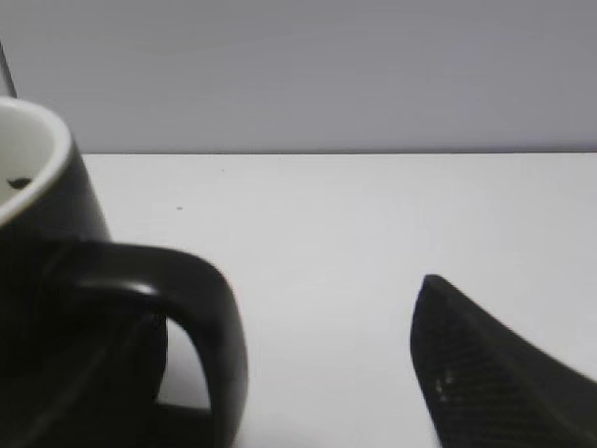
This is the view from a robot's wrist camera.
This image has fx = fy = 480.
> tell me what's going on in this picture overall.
a dark mug with a pale rim is very close to the camera on the left, with its handle facing the viewer. a dark, blurry shape pokes in from the lower right, probably part of the gripper. behind them is a plain white surface with a grey area above it.
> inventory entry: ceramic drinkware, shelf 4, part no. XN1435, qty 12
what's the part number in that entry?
it's XN1435
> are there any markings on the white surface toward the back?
it's mostly plain, with a couple of tiny dark specks.
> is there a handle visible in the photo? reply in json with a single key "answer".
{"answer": "yes"}
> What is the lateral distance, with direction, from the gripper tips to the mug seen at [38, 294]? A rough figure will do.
4 centimetres left
